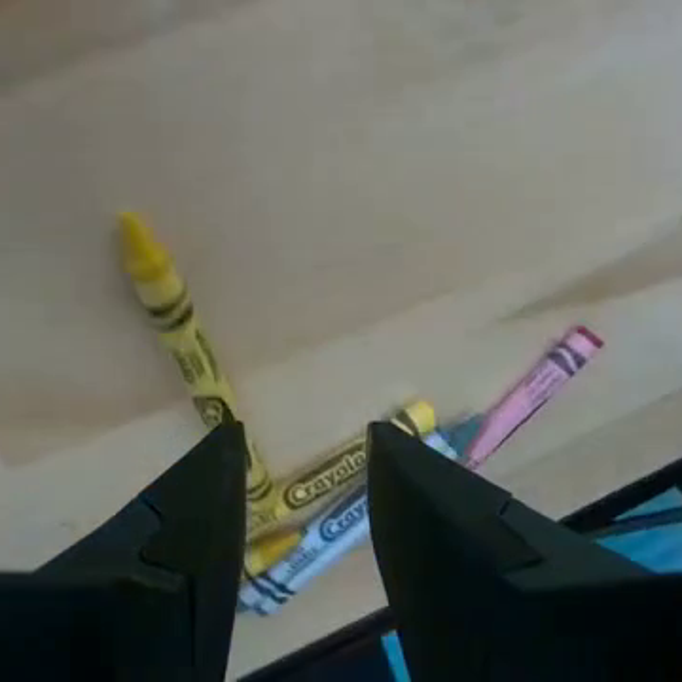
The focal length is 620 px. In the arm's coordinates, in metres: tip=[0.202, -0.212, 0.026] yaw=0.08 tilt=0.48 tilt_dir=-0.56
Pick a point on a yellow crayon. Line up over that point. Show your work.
Yellow crayon: pixel (148, 266)
Spot straight below the gripper: (234, 336)
Gap right in the image ≈ -0.017 m
Gap up in the image ≈ 0.023 m
Image right, in the arm's axes = (cos(yaw), sin(yaw)) = (cos(0.08), sin(0.08)) = (0.997, 0.080)
Image up, in the arm's axes = (-sin(yaw), cos(yaw)) = (-0.080, 0.997)
Move = gap right * image right + gap up * image up = -0.017 * (0.997, 0.080) + 0.023 * (-0.080, 0.997) = (-0.019, 0.022) m
Target = tip + move = (0.202, -0.212) + (-0.019, 0.022) = (0.183, -0.190) m
Length of the move = sqrt((-0.019)^2 + 0.022^2) = 0.029 m
Lined up to begin with (within 0.02 m)? 0.029 >= 0.02, so no
